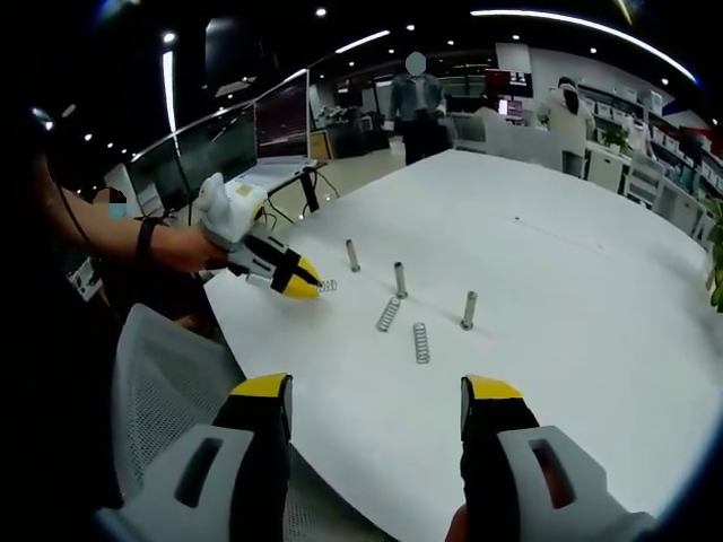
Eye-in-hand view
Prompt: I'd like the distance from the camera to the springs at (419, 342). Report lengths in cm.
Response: 28.4

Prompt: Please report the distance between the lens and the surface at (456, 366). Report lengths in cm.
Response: 24.9

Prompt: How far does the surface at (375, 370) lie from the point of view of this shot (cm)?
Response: 26.6

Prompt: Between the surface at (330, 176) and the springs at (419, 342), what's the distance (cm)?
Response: 401.3

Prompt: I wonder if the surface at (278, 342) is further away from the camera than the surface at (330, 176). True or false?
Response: False.

